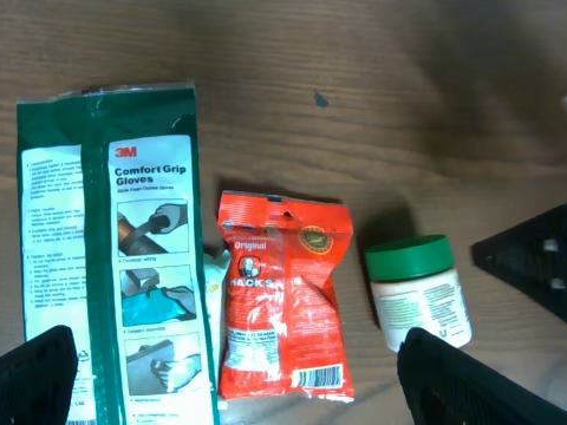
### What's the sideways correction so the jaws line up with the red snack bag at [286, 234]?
Right by 4.0 cm.

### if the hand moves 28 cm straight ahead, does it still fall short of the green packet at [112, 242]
No.

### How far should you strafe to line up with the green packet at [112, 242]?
Left by 8.6 cm.

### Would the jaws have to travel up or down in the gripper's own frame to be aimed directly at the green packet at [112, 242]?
Down.

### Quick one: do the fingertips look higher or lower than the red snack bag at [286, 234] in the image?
Lower.

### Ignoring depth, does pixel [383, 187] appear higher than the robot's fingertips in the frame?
Yes.

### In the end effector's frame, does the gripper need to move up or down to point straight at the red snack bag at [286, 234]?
Down.

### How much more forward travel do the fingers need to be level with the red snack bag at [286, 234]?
Around 19.5 cm.

